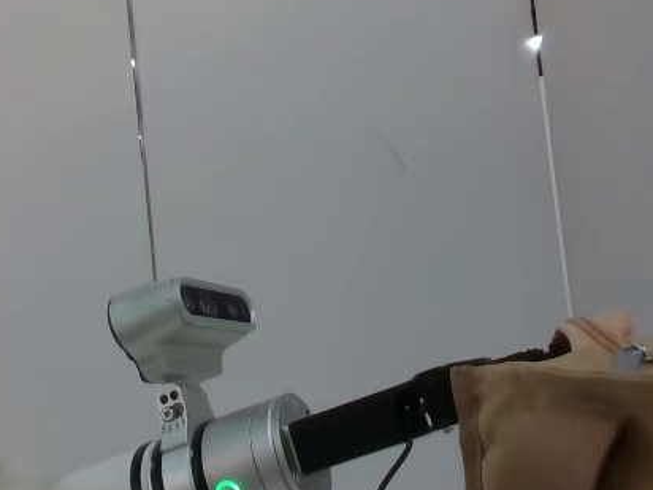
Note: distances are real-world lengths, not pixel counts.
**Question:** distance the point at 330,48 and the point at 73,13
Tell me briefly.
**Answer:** Straight-line distance, the point at 330,48 to the point at 73,13: 9.2in.

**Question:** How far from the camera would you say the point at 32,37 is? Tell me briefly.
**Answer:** The point at 32,37 lies at roughly 32.7in from the camera.

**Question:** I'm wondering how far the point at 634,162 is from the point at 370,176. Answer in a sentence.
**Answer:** Measured point to point, the point at 370,176 and the point at 634,162 are 9.7in apart.

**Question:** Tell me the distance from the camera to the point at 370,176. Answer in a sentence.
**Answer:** The z-distance from the camera to the point at 370,176 is 35.6in.

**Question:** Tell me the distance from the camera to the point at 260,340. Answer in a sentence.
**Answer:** The estimated depth of the point at 260,340 from the camera is 33.6in.

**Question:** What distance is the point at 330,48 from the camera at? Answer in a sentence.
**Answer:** In camera coordinates, the point at 330,48 has a depth of 35.8in.

